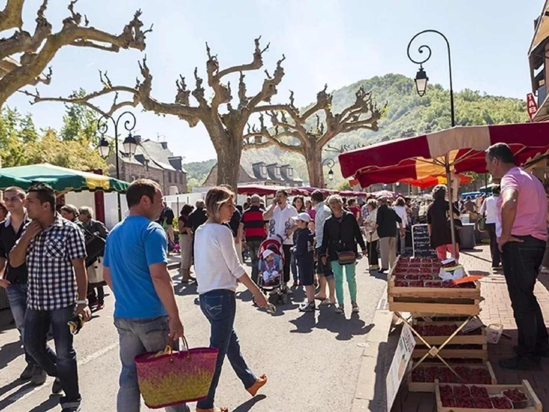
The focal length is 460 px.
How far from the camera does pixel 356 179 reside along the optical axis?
6.17m

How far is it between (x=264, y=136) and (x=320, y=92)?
708cm

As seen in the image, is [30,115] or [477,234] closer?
[477,234]

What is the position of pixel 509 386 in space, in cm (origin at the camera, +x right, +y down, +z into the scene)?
(178, 136, 353)

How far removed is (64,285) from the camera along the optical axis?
3.74 metres

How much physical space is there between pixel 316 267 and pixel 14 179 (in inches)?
225

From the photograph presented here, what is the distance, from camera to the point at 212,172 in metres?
66.8

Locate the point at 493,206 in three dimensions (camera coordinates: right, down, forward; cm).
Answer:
(460, 1, 983)

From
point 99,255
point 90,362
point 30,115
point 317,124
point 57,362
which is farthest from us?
point 30,115

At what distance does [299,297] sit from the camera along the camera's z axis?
867 centimetres

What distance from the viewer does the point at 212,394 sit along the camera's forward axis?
366 centimetres

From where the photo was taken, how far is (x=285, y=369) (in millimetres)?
4876

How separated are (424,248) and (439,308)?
7396 millimetres

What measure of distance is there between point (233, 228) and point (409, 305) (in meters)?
5.88

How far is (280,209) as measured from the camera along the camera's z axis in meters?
8.72

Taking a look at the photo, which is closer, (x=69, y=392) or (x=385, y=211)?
(x=69, y=392)

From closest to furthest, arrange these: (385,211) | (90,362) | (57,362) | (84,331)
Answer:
(57,362) → (90,362) → (84,331) → (385,211)

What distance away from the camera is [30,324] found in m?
3.76

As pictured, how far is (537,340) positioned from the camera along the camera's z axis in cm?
439

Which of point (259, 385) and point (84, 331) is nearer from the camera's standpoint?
point (259, 385)

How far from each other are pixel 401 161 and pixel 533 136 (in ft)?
4.13

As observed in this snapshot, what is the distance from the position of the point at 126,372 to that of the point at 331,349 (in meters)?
3.08

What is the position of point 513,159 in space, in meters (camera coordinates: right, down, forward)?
(2.16, -0.42, 4.22)
